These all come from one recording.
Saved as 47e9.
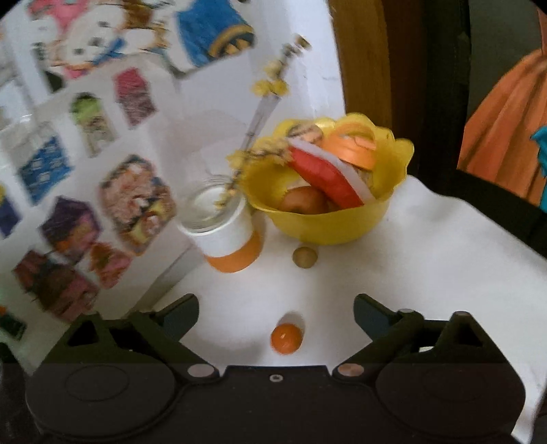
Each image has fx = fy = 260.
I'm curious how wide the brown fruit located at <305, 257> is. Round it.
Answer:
Approximately 3 cm.
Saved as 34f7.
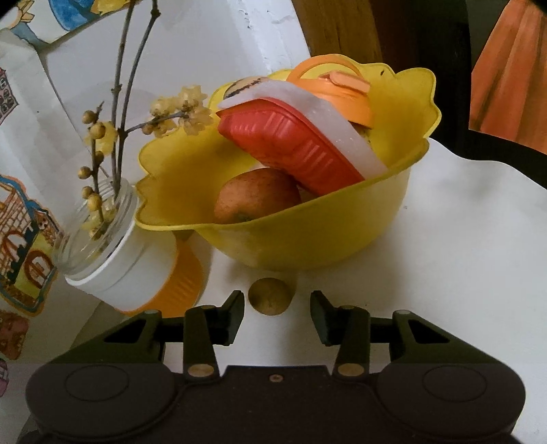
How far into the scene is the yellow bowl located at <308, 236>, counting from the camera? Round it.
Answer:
It's roughly 12 cm from the lens.
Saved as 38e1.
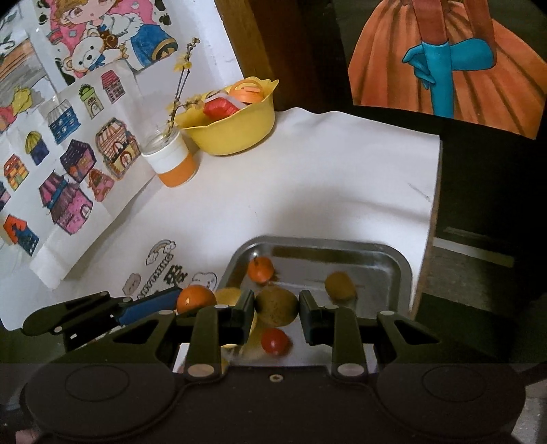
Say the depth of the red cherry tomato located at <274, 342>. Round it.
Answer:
The depth is 22 cm.
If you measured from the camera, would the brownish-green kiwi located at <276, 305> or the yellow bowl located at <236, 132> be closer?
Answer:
Pretty sure it's the brownish-green kiwi.
